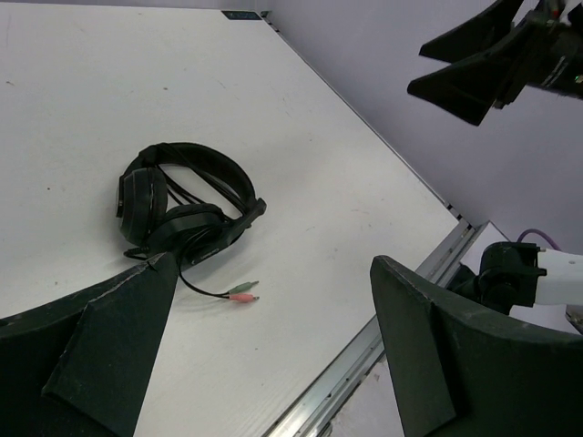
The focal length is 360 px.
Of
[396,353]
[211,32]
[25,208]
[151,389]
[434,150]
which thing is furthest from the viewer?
[434,150]

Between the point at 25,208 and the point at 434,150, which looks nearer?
the point at 25,208

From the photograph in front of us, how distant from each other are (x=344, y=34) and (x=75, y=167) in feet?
2.186

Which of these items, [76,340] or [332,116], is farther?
[332,116]

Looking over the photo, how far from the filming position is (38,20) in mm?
544

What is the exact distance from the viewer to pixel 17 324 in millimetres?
75

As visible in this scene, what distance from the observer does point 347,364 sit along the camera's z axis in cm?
44.6

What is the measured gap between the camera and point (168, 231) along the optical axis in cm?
36.3

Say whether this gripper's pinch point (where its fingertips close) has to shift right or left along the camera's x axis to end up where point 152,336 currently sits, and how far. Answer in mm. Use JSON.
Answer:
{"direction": "left", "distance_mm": 41}

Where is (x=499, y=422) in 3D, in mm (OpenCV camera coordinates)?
(39, 37, 65)

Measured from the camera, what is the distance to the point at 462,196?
785 mm

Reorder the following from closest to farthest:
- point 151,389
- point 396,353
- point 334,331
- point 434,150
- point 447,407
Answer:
1. point 447,407
2. point 396,353
3. point 151,389
4. point 334,331
5. point 434,150

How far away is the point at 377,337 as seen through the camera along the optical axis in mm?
491

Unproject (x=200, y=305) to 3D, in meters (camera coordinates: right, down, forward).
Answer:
(-0.096, 0.095, 0.408)

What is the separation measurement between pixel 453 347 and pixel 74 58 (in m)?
0.637

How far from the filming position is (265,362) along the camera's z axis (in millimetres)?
403

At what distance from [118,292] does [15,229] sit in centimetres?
35.2

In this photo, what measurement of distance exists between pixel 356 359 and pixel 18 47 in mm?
630

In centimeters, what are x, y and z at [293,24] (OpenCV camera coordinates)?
(2.3, -50.1, 89.8)

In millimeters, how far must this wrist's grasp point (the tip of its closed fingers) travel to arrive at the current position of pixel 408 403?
72

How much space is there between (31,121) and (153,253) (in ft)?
0.820

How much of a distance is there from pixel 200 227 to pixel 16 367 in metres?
0.318

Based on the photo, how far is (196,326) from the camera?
1.286ft

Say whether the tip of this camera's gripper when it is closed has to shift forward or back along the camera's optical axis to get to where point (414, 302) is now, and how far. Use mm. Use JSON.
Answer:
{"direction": "back", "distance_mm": 50}

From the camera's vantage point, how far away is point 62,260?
14.54 inches

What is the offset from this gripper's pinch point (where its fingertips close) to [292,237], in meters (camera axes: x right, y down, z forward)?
(0.017, 0.005, 0.374)

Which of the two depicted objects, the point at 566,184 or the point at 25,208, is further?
the point at 566,184
